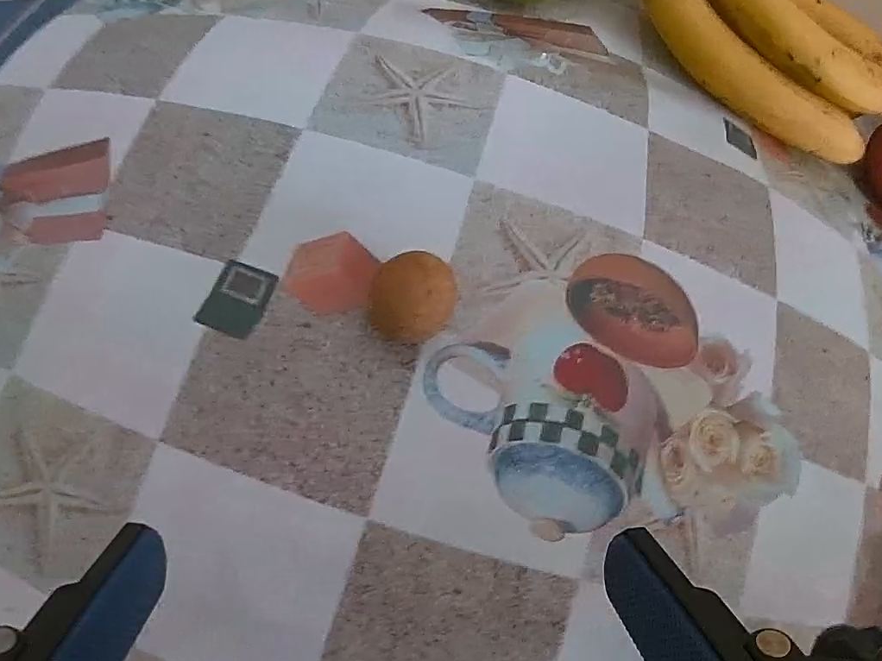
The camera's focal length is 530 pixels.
**For a 1 centimetre opening, is the small brown round fruit seen at (412, 296) narrow enough? Yes or no?**
No.

**Range to the small brown round fruit seen at (412, 296) (cm)? No need to be exact. Leave out the unit.**
15

